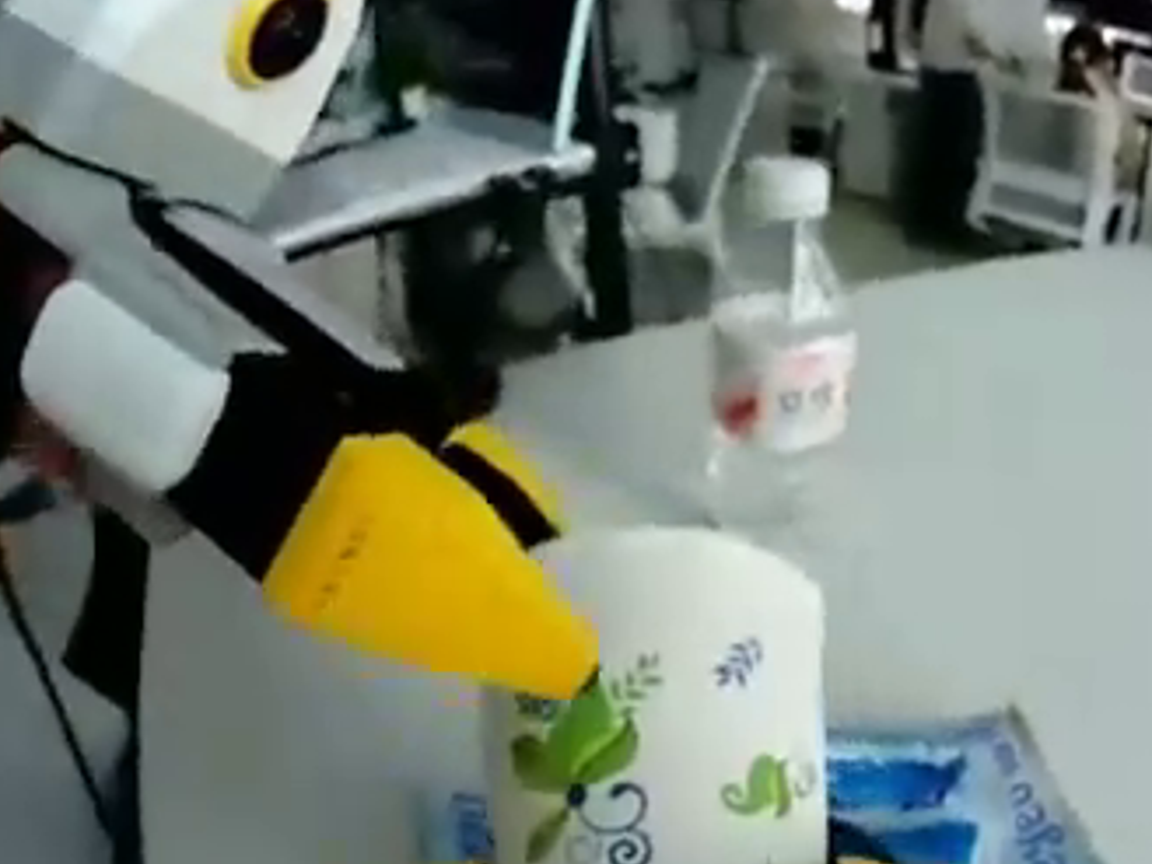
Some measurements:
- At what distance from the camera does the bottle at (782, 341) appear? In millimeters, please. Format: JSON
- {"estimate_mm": 273}
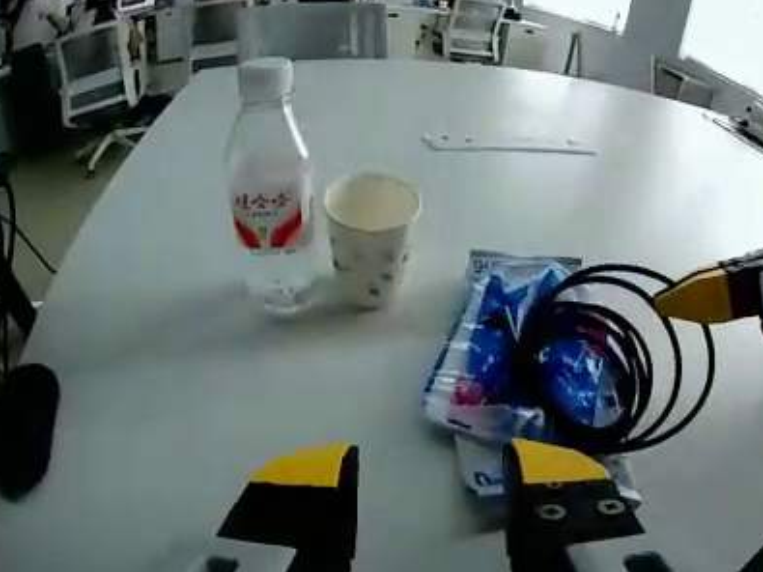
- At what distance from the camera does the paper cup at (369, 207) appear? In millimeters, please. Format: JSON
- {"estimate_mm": 304}
